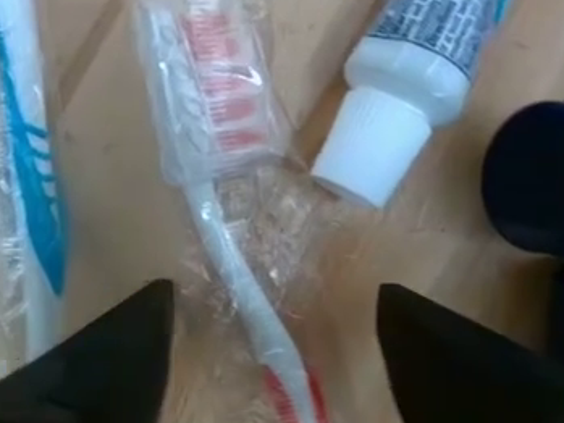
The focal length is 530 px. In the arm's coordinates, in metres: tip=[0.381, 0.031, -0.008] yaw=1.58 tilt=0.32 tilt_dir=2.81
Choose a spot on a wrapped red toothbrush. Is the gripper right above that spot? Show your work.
Wrapped red toothbrush: at (223, 180)
Going straight down, the gripper lands at: (271, 297)
Gap right in the image ≈ -0.011 m
Gap up in the image ≈ 0.025 m
Image right, in the arm's axes = (cos(yaw), sin(yaw)) = (cos(1.58), sin(1.58)) = (-0.009, 1.000)
Image up, in the arm's axes = (-sin(yaw), cos(yaw)) = (-1.000, -0.009)
Move = gap right × image right + gap up × image up = -0.011 × (-0.009, 1.000) + 0.025 × (-1.000, -0.009) = (-0.025, -0.011) m
Goal = tip + move = (0.381, 0.031) + (-0.025, -0.011) = (0.356, 0.020) m
Length of the move = √((-0.025)² + (-0.011)²) = 0.027 m
Lined up (within 0.02 m)? 0.027 ≥ 0.02, so no
